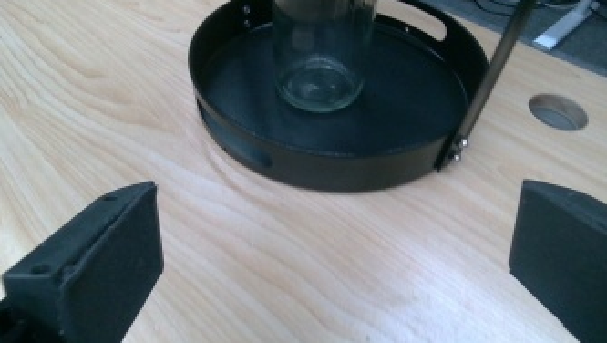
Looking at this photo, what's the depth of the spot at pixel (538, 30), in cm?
166.5 cm.

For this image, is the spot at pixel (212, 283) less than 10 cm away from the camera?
No.

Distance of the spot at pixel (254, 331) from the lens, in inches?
8.9 in.

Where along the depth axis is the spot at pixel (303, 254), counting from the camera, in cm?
25.8 cm.

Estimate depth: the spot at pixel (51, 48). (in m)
0.391 m.

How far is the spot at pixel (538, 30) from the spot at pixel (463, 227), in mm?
1757 mm.

